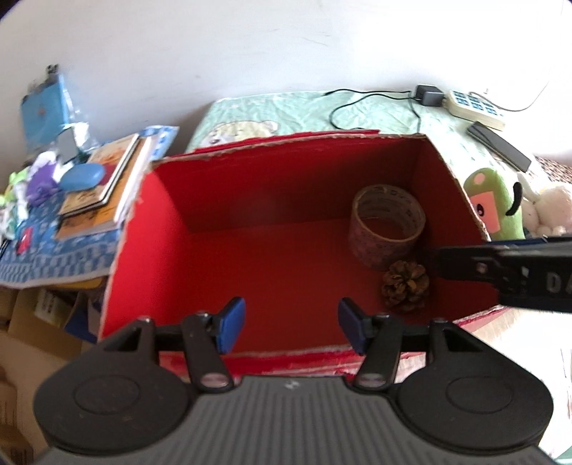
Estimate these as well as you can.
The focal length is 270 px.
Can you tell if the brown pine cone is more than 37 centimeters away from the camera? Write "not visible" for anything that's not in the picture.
no
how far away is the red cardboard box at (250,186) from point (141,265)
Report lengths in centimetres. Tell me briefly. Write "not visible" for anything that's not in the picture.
roughly 14.0 centimeters
